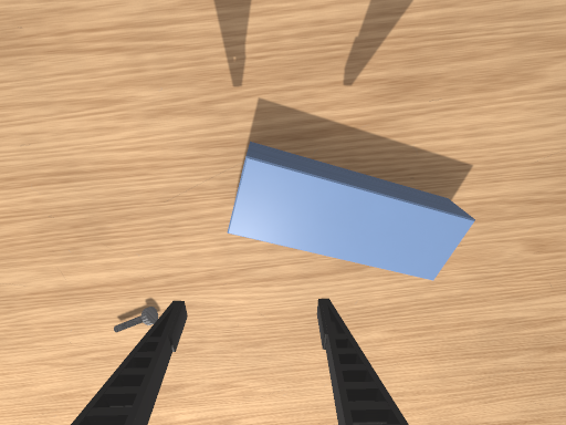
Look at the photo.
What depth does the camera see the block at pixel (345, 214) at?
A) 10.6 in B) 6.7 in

B) 6.7 in

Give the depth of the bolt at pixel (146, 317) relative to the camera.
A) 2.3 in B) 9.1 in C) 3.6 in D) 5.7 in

B) 9.1 in

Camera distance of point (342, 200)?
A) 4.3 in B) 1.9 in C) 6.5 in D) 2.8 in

C) 6.5 in

